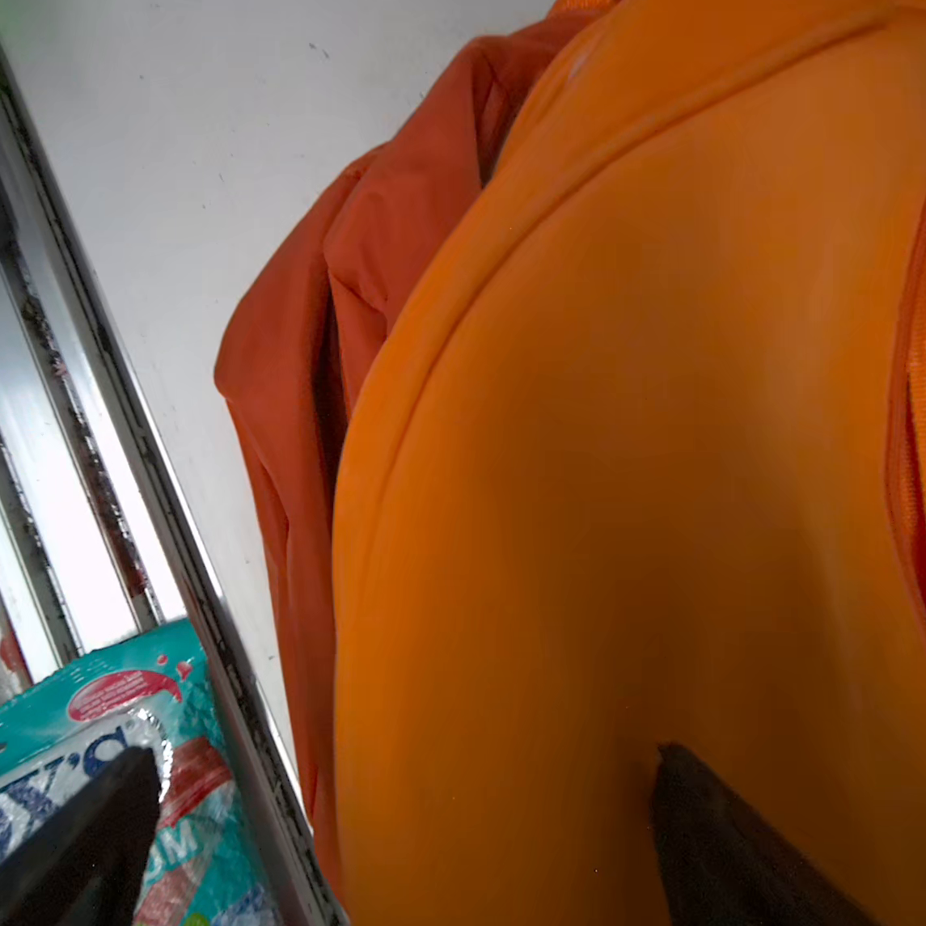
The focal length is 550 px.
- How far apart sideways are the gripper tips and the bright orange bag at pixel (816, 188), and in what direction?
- 85 mm to the right to line up with the bright orange bag at pixel (816, 188).
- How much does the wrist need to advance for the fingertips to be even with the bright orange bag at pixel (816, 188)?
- Estimated 64 mm.
